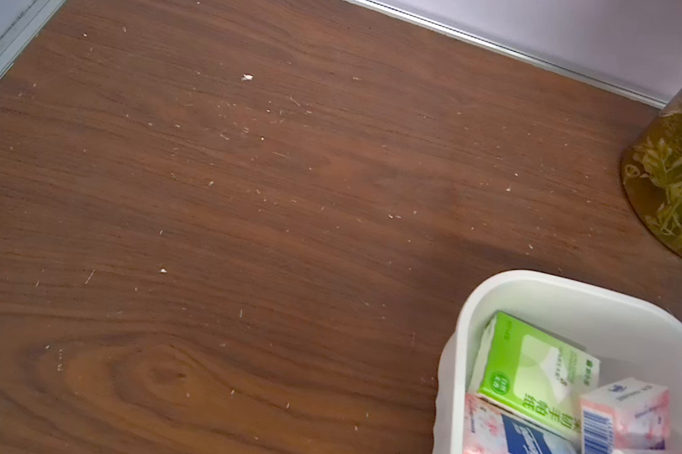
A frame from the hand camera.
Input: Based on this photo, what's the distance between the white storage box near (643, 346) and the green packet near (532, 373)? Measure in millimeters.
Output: 71 millimetres
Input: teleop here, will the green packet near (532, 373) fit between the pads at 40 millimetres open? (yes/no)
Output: no
